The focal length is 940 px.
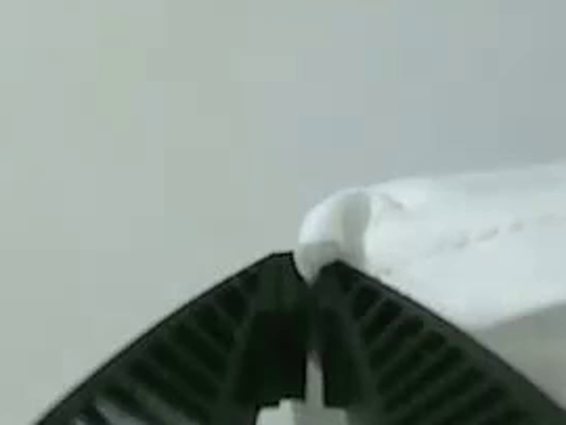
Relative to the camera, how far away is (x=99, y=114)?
471 mm

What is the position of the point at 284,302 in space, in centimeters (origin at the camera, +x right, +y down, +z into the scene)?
(0.0, 1.2, 12.5)

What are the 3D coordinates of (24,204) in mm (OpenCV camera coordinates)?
(-125, -5, 475)

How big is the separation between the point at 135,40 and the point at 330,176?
117mm

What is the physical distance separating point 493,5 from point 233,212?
0.544ft

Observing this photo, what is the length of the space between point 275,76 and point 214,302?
1.154 feet

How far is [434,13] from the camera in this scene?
0.461 meters

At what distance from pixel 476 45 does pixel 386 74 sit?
48 millimetres

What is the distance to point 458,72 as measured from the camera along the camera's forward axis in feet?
1.516

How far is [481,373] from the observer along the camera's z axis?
10.6 cm

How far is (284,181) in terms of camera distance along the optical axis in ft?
1.533

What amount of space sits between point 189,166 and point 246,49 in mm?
64

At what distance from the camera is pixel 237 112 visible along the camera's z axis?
46.8cm

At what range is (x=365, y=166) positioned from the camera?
18.28 inches

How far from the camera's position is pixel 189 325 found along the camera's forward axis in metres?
0.117

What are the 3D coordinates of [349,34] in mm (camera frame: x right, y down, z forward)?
(33, -88, 463)

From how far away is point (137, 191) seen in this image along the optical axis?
47.1 centimetres

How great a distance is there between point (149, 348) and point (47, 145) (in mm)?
378
